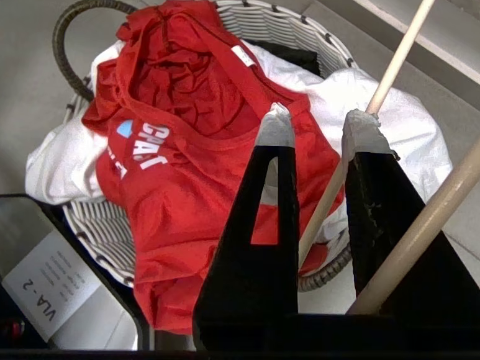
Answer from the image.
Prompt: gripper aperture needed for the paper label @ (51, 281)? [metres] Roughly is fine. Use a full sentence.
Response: In reality, the paper label @ (51, 281) is 0.10 m wide.

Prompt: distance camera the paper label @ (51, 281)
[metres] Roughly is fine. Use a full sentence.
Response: The paper label @ (51, 281) has a depth from the camera of 0.51 m.

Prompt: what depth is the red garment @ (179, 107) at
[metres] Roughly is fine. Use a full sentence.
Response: As far as I can tell, the red garment @ (179, 107) is 0.42 m from the camera.

